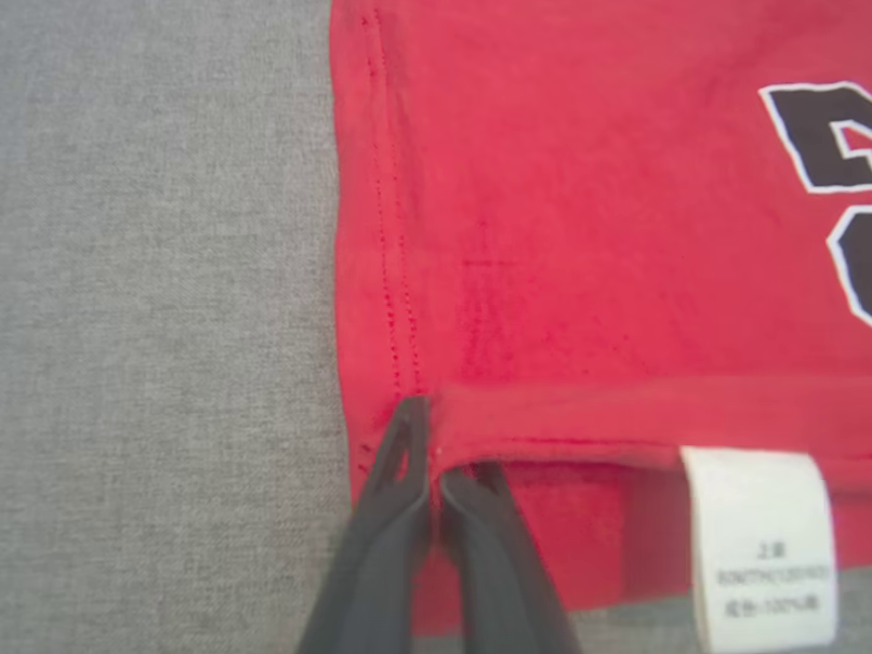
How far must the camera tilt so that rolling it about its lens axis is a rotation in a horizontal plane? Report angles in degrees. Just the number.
25

